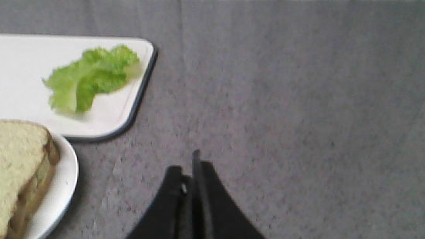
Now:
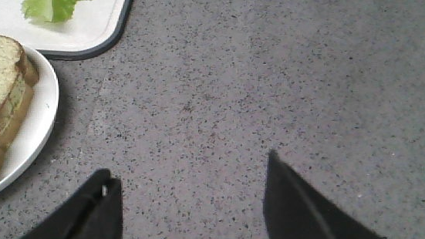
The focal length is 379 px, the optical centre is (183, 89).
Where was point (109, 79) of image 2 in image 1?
[121, 159]
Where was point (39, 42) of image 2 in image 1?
[63, 128]
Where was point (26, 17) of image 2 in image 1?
[52, 108]
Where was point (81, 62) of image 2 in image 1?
[97, 146]
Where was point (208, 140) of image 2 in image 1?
hidden
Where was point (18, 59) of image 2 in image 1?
[45, 142]
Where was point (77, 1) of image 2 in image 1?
[96, 96]
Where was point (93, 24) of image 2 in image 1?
[109, 114]
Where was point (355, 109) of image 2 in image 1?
[338, 187]
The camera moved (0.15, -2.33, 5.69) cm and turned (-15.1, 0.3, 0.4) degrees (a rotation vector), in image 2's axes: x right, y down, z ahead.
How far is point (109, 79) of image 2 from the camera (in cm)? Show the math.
Match in image 1: (121, 159)
Lens distortion: small
With the camera's turn undone = (121, 159) rotated by (15.1, -0.3, -0.4) degrees = (120, 59)
Parallax in y = 59 - 79 = -20 px
Pixels from centre = 59 - 89 = -30 px
Depth = (focal length · move down - pixels from centre · move ahead) / parallax = (379 · (-2.33) - (-30) · 5.69) / (-20) = (-883.07 - (-170.7)) / (-20) = -712.37 / (-20) = 35.6 cm
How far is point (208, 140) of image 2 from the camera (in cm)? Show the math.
Match in image 1: hidden, so can't triangulate
Depth by eye ≈ 31.7 cm
